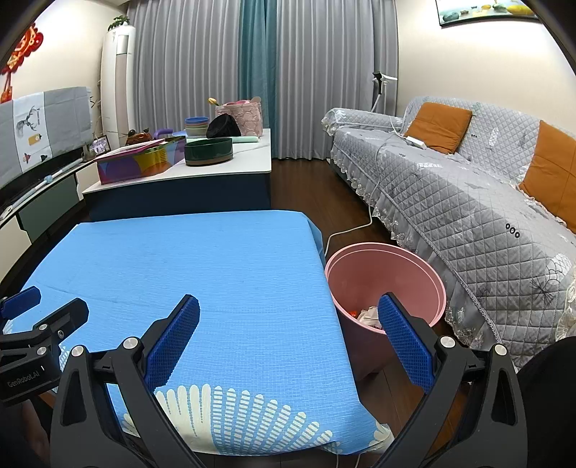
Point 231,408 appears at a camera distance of 0.17 m.
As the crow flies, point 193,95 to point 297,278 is 2.31 m.
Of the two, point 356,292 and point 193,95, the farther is point 193,95.
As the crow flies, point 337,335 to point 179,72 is 2.56 m.
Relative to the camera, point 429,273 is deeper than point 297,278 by 0.06 m.
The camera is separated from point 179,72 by 1.61 m.
